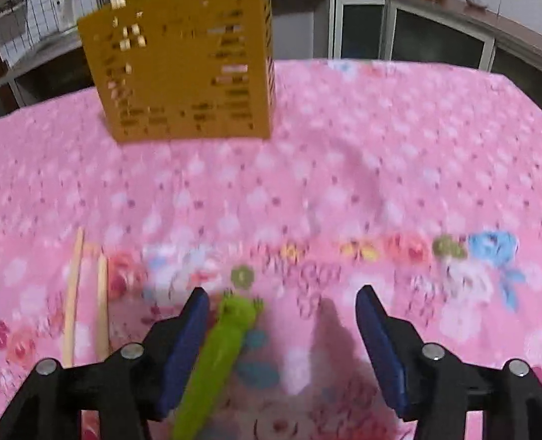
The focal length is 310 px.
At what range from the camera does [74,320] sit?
149mm

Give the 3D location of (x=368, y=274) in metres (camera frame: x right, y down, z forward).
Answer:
(0.053, 0.030, 0.162)

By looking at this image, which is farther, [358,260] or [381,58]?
[381,58]

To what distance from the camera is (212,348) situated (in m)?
0.132

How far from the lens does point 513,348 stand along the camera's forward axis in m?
0.120

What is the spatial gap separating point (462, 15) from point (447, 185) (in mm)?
1053

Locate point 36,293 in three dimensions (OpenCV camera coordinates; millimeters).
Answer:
(-157, 51, 160)

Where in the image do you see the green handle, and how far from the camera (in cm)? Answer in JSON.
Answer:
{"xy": [215, 368], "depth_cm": 12.6}

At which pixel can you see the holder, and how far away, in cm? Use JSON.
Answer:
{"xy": [185, 66], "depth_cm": 20.7}

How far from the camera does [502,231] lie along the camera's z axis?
171 millimetres

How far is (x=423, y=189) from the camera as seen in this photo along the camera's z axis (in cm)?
20.2

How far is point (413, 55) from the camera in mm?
1107

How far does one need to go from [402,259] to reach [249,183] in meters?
0.114

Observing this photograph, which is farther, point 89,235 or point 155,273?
point 89,235

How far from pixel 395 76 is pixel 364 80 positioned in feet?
0.164

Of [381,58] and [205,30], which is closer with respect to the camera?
[205,30]

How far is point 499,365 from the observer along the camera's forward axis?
11.6cm

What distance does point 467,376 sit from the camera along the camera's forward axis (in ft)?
0.217

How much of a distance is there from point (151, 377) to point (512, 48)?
3.835 ft
